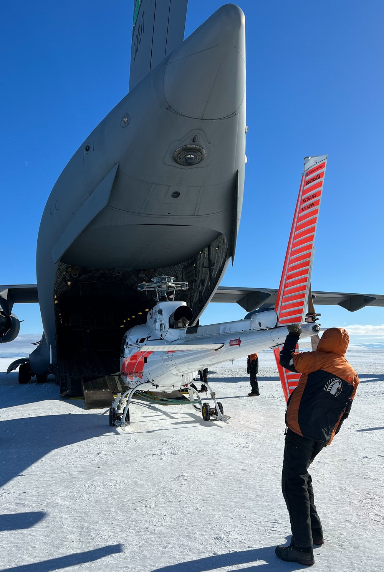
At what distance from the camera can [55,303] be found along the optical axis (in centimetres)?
1012

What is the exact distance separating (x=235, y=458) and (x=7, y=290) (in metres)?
9.45

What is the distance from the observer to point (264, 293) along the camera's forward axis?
44.5 feet

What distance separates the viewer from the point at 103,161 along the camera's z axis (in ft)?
19.7

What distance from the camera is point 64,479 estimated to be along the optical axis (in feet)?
14.2

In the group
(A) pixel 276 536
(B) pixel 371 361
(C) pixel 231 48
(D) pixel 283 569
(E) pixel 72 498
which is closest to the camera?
(D) pixel 283 569

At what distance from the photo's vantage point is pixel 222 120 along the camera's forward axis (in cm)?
524

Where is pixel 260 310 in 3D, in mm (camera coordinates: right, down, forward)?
(843, 298, 4652)

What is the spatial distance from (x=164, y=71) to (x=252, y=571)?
5.27 meters

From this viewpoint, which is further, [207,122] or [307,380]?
[207,122]

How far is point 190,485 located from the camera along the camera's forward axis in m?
4.09

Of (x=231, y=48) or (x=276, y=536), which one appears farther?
(x=231, y=48)

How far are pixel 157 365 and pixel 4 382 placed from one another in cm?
1228

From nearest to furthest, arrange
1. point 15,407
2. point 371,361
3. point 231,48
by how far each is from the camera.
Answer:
point 231,48, point 15,407, point 371,361

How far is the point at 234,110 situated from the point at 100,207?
2.57 metres

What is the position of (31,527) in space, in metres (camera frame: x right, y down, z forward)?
(-1.32, 1.99, 3.13)

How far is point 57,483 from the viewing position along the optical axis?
4211mm

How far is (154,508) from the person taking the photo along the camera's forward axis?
3.51 m

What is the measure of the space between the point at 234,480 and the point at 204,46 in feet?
16.4

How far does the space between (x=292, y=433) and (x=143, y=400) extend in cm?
779

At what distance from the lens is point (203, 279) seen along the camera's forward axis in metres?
9.43

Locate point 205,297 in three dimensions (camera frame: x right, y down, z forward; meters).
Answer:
(0.34, 0.29, 9.36)

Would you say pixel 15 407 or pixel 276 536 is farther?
pixel 15 407
